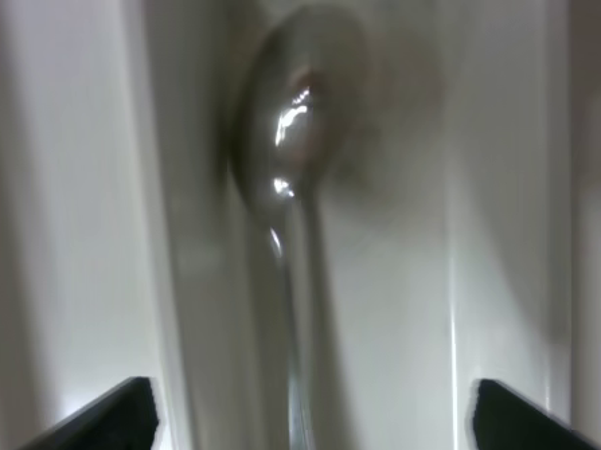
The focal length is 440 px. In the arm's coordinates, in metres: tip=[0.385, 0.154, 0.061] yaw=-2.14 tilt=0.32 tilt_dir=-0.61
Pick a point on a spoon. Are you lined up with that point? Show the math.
Spoon: at (296, 116)
Going straight down, the gripper lands at: (307, 312)
Gap right in the image ≈ -0.004 m
Gap up in the image ≈ 0.071 m
Image right, in the arm's axes = (cos(yaw), sin(yaw)) = (cos(-2.14), sin(-2.14)) = (-0.539, -0.842)
Image up, in the arm's axes = (-sin(yaw), cos(yaw)) = (0.842, -0.539)
Move = gap right × image right + gap up × image up = -0.004 × (-0.539, -0.842) + 0.071 × (0.842, -0.539) = (0.062, -0.035) m
New position = tip + move = (0.385, 0.154) + (0.062, -0.035) = (0.447, 0.119) m
Distance to move = √(0.062² + (-0.035)²) = 0.071 m
Lined up (within 0.02 m)? 0.071 ≥ 0.02, so no
